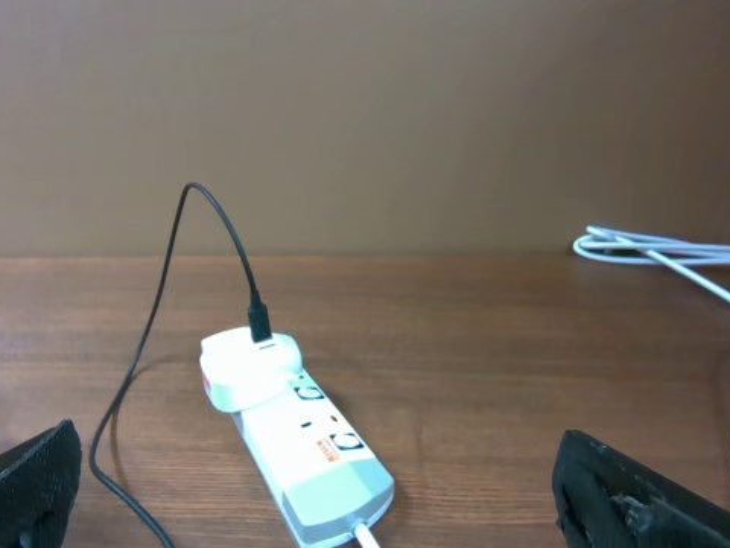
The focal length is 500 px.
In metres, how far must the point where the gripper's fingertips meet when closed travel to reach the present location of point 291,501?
0.202

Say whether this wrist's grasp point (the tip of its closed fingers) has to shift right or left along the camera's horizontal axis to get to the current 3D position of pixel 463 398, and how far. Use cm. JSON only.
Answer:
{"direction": "right", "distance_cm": 8.5}

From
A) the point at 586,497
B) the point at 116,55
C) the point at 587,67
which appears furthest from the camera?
the point at 587,67

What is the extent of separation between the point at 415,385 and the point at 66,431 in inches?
13.30

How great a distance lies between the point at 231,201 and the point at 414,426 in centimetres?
37.7

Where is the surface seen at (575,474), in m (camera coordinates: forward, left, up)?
(0.092, -0.037, -0.036)

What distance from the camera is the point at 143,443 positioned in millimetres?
334

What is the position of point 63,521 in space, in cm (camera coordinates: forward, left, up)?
(8.5, 5.5, -4.5)

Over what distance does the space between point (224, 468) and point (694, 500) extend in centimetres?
30.1

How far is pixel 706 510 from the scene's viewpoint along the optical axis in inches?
2.69

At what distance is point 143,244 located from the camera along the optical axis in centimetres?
62.7

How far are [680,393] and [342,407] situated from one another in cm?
26.5

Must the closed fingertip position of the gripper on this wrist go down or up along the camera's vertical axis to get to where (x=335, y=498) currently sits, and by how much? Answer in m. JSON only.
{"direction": "down", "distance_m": 0.090}

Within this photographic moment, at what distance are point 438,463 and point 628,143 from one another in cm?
46.9

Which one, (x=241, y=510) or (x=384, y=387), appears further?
(x=384, y=387)

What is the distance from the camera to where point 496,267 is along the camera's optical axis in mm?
617

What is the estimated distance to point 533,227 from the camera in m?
0.649

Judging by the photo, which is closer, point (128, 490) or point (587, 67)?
point (128, 490)

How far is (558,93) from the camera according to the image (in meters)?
0.576

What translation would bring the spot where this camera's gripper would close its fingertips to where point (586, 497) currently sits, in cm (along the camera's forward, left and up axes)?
(-0.6, -4.7, -0.4)

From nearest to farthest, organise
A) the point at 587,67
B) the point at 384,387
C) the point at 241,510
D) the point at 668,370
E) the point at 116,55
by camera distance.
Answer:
the point at 241,510 → the point at 384,387 → the point at 668,370 → the point at 116,55 → the point at 587,67

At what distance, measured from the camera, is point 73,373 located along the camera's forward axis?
0.401m

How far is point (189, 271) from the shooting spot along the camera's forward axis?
0.586 metres

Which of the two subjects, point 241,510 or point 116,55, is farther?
point 116,55

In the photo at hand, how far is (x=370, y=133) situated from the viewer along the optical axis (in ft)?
1.911

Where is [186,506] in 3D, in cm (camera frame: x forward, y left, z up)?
(29.2, 10.9, -14.2)

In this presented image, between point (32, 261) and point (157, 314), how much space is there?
253 millimetres
